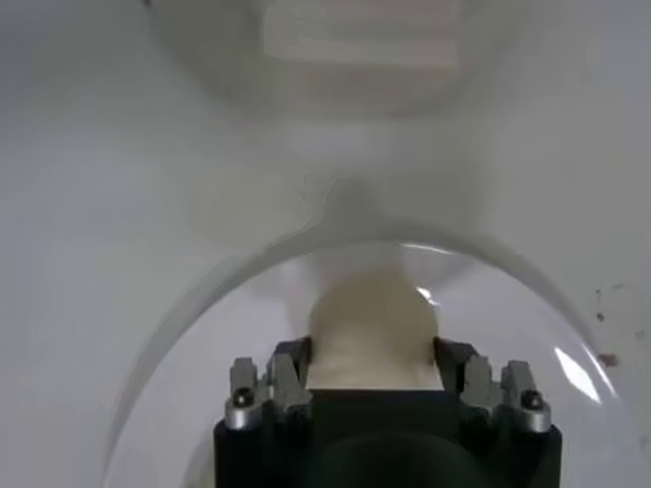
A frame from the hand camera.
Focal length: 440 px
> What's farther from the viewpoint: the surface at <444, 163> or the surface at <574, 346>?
the surface at <444, 163>
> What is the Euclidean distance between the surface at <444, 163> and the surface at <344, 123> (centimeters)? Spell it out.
eight centimetres
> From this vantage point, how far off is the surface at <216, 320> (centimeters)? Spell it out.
twenty-six centimetres
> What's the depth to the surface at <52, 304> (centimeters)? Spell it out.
twenty-seven centimetres
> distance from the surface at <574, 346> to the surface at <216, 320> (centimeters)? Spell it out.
twenty-three centimetres
